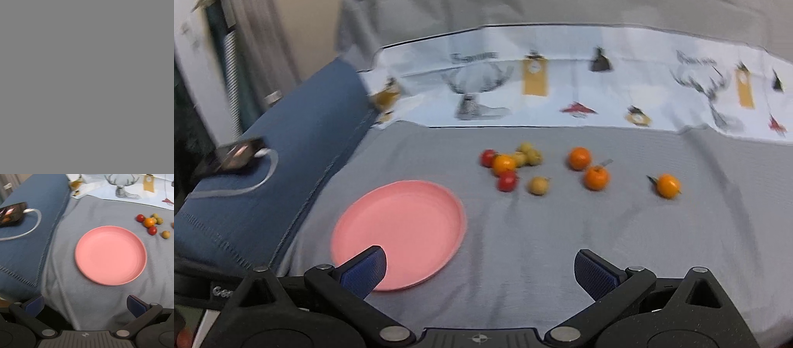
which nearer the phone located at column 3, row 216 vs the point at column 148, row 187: The phone located at column 3, row 216.
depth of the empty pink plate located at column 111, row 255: 14.0 inches.
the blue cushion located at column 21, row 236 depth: 10.0 inches.
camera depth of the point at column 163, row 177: 18.6 inches.
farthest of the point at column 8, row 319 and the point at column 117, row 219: The point at column 117, row 219.
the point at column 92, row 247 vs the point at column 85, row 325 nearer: The point at column 85, row 325.
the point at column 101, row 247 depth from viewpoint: 14.6 inches.
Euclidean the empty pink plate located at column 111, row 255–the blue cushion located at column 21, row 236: 9.5 inches.
